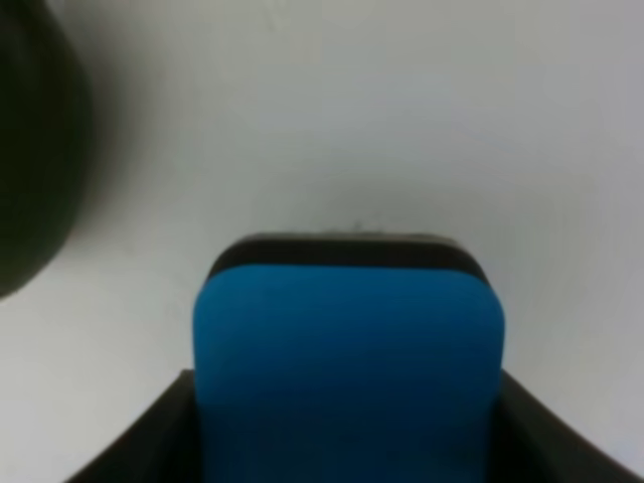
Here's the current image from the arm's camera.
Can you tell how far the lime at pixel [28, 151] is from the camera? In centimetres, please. Close to 13 centimetres.
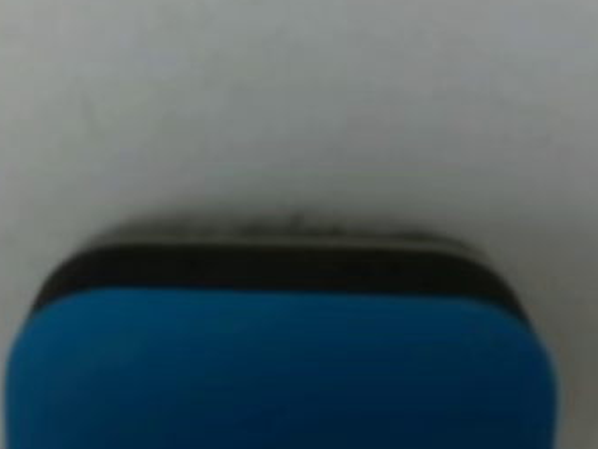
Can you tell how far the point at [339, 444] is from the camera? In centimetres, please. Close to 10 centimetres.
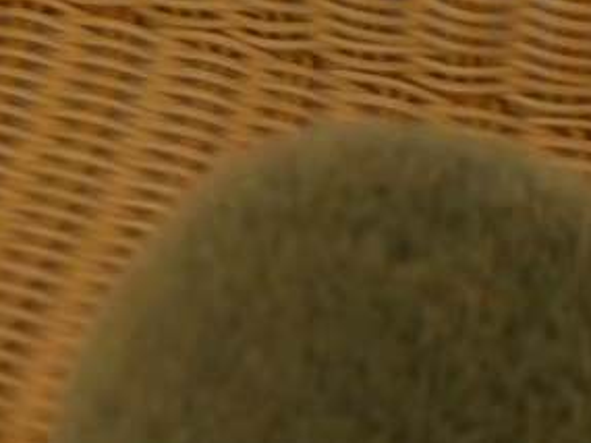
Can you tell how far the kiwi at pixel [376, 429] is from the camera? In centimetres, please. Close to 8 centimetres.
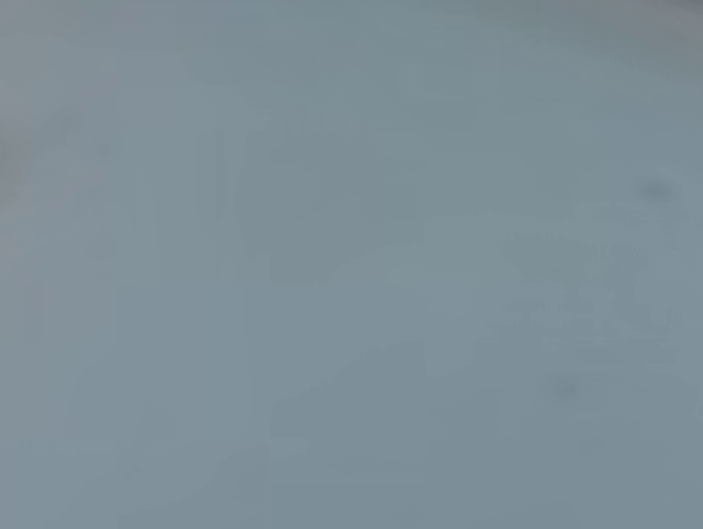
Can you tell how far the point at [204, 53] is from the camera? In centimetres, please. Close to 54 centimetres.
